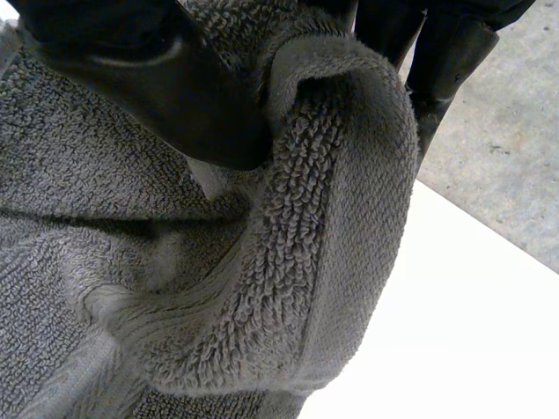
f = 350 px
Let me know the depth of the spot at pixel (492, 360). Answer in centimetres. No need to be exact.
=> 38 centimetres
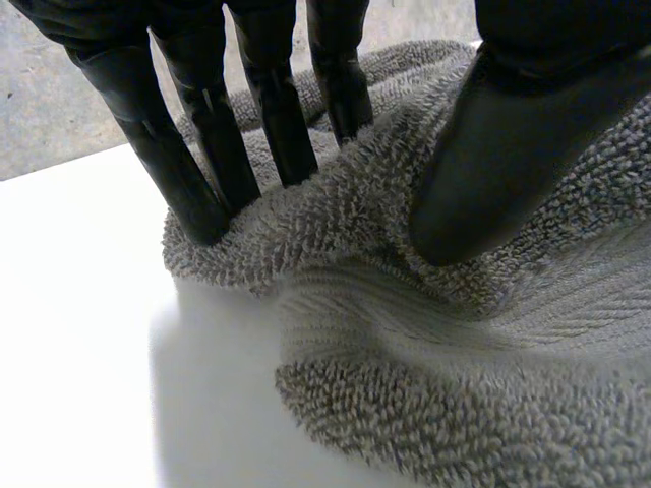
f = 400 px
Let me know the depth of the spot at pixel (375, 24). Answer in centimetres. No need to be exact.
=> 72 centimetres
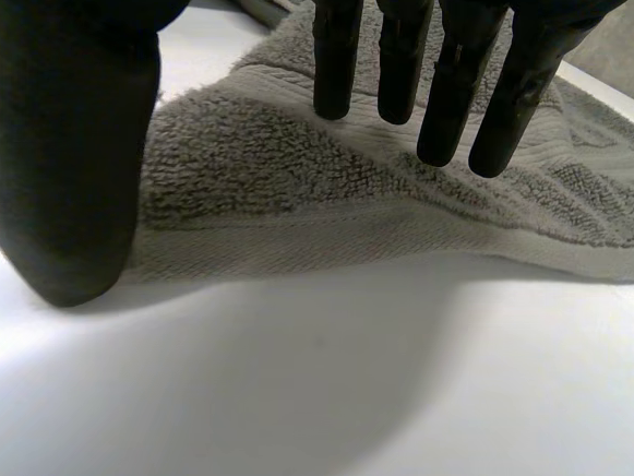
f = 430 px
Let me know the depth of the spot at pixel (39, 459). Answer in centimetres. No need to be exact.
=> 7 centimetres
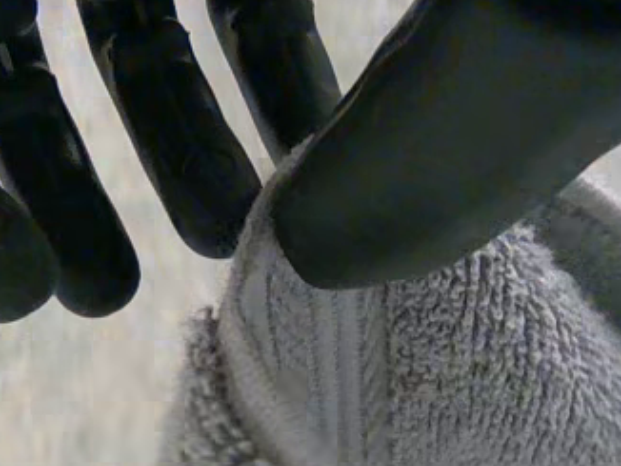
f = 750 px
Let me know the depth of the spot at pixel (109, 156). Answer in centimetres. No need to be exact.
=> 52 centimetres
